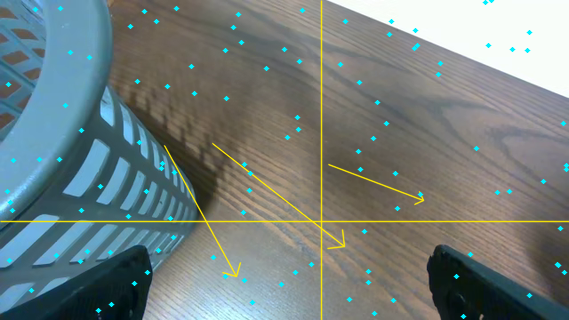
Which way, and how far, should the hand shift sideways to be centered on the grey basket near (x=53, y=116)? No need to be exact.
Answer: Left 0.08 metres.
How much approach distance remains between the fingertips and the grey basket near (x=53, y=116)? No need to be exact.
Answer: 0.03 metres.
